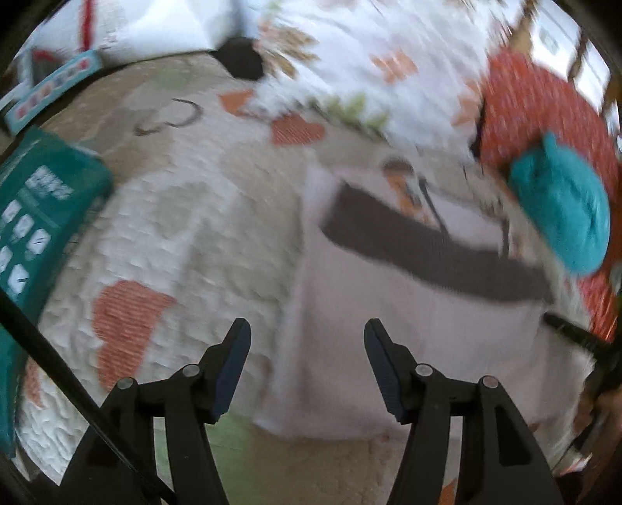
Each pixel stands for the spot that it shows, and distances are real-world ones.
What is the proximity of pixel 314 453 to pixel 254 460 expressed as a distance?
4.1 cm

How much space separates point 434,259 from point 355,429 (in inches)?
7.09

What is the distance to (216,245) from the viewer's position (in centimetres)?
19.2

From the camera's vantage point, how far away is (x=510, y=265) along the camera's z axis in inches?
9.87

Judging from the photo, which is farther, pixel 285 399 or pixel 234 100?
pixel 234 100

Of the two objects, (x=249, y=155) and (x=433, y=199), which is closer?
(x=249, y=155)

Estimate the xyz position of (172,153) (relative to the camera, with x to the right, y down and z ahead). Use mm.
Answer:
(-161, -127, 230)

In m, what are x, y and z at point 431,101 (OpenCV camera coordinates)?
(0.196, -0.252, 0.280)

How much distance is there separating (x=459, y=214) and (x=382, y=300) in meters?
0.198

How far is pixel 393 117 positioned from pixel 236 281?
1.088ft

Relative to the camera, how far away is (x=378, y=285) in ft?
0.668

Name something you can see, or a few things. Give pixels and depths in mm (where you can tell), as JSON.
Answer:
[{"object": "cream quilt", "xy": [201, 217], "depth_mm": 198}, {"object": "leaf-print pillow", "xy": [369, 59], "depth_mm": 255}, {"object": "pale pink garment", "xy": [408, 330], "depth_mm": 185}, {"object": "crumpled teal cloth", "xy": [564, 209]}, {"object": "orange-red patterned cover", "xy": [525, 100]}, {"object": "teal box", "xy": [43, 217]}]

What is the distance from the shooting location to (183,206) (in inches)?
7.96

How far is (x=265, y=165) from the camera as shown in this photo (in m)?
0.253

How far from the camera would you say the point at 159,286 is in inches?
6.28

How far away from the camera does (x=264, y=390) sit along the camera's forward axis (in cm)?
14.3

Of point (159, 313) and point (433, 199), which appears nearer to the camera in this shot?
point (159, 313)

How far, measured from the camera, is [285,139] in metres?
0.284
